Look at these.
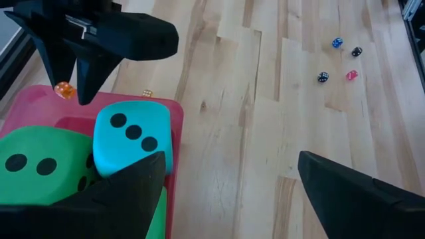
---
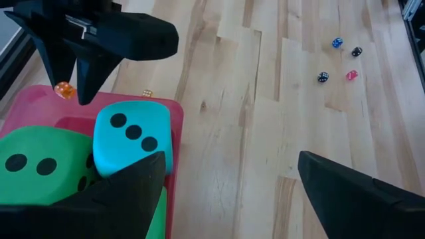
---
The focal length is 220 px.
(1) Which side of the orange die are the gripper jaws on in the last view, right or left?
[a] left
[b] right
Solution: b
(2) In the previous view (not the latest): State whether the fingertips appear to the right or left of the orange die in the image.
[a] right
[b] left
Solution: a
